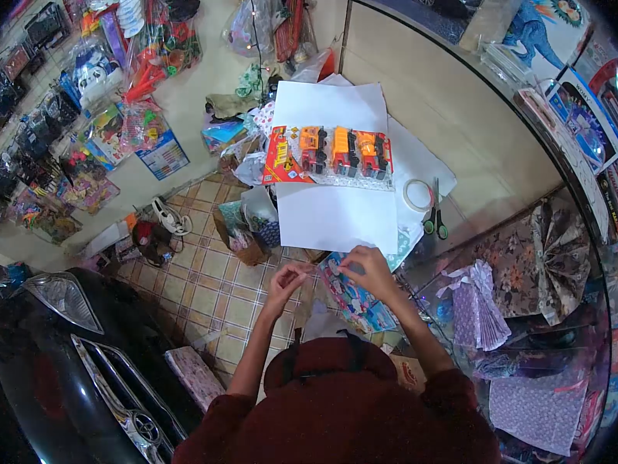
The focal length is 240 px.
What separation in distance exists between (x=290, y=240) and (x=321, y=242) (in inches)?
3.72

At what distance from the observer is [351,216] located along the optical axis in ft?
1.76

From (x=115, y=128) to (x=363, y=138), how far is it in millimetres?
1198

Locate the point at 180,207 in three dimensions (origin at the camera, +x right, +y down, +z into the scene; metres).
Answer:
(-0.958, -0.179, 1.577)

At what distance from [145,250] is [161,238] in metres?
0.15

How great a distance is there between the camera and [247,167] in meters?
1.08

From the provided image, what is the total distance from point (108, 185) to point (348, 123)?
4.974ft

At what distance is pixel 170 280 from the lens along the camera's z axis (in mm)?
1431

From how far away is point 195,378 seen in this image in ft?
2.79

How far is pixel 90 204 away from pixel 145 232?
0.49 m

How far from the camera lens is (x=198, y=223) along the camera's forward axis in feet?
5.09

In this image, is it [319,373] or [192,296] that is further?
[192,296]

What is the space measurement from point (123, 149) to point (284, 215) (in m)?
1.03

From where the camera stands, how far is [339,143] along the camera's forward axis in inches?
20.88

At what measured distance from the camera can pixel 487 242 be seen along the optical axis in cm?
45.1

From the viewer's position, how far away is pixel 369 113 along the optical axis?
61.9 centimetres

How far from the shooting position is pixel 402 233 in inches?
20.25

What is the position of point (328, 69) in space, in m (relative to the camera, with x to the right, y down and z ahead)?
(0.067, -0.519, 0.632)

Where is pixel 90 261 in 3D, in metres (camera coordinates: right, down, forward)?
(-1.700, 0.234, 1.243)
